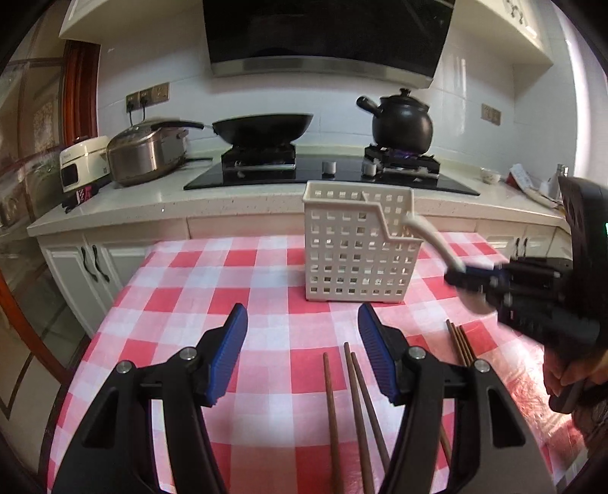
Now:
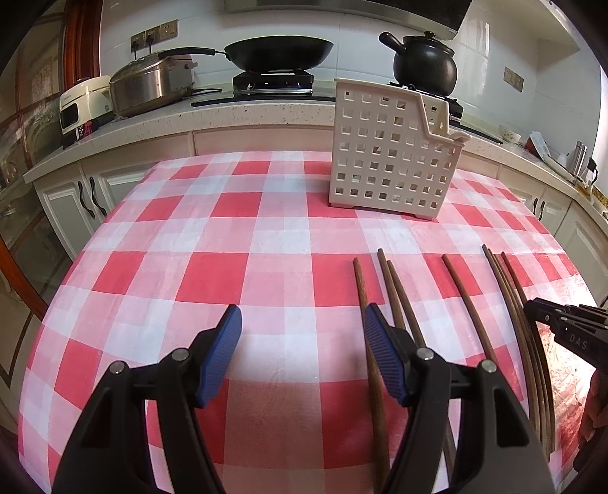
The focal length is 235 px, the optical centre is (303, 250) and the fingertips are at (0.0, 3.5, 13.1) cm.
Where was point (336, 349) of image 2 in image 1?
[308, 426]
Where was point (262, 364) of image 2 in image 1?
[249, 437]
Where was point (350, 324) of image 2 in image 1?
[319, 406]
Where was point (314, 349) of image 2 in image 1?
[291, 426]
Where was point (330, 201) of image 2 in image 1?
[307, 297]
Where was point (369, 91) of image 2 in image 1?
[333, 208]
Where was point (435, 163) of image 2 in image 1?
[397, 259]
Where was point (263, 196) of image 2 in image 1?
[250, 292]
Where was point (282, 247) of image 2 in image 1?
[267, 344]
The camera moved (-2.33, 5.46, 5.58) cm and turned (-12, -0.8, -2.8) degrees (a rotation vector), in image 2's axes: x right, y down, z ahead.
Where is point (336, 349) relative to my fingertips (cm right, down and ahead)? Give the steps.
Same point in image 1: (308, 426)
Lens distortion: too large to triangulate
Depth by eye ~ 14.6 cm
Right of the camera ~ 2.2 cm
Down from the camera ~ 6.6 cm
Offset = (right, down, depth) - fingertips = (2.2, 6.6, 14.6) - (0.0, 3.5, 13.1) = (2.2, 3.1, 1.5) cm
Between the fingers? no
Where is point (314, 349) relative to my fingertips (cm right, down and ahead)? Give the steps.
Same point in image 1: (291, 426)
Lens distortion: too large to triangulate
Depth by eye ~ 14.6 cm
Right of the camera ~ 0.7 cm
Down from the camera ~ 6.6 cm
Offset = (right, down, depth) - fingertips = (0.7, 6.6, 14.6) - (0.0, 3.5, 13.1) = (0.7, 3.1, 1.5) cm
Between the fingers? no
